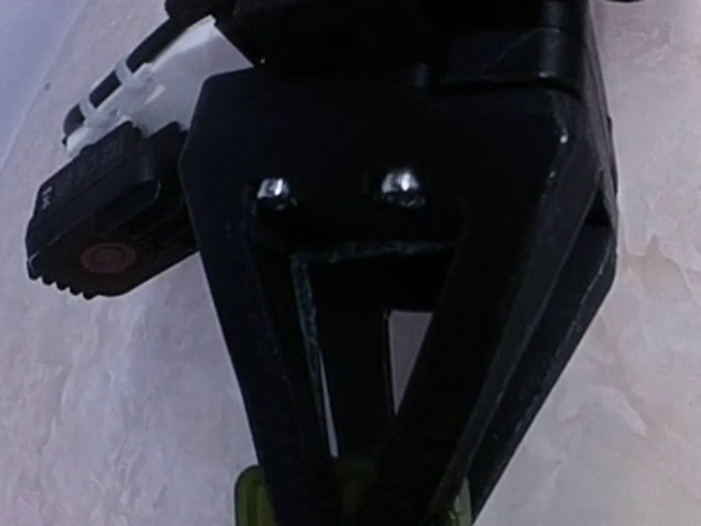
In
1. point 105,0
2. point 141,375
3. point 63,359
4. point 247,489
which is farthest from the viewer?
point 105,0

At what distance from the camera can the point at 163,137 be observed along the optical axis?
0.142m

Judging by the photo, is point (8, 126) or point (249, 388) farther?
point (8, 126)

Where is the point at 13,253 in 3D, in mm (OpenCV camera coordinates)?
(-241, -12, 414)

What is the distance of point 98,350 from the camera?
0.308 meters

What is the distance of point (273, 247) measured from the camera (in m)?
0.101

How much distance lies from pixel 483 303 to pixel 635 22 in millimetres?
194

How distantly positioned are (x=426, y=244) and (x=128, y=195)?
0.075 metres

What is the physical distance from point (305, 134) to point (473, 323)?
0.127 ft

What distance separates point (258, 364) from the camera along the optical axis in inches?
3.77

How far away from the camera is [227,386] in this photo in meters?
0.250

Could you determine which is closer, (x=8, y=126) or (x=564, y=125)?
(x=564, y=125)

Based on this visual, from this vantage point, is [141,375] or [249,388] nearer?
[249,388]

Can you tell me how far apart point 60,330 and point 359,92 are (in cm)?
30.1

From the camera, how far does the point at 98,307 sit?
1.061 ft

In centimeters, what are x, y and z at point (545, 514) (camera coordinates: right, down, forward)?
(5.5, 7.2, 16.6)

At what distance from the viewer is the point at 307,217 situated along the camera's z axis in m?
0.098

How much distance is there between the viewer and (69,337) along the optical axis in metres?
0.329

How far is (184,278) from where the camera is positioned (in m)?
0.292

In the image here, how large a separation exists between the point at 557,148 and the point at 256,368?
0.054 meters

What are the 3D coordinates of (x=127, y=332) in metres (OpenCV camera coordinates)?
(-0.110, 0.032, 0.300)

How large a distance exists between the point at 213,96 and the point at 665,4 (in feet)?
0.648

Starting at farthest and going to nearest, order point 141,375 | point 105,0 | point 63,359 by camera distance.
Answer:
point 105,0, point 63,359, point 141,375
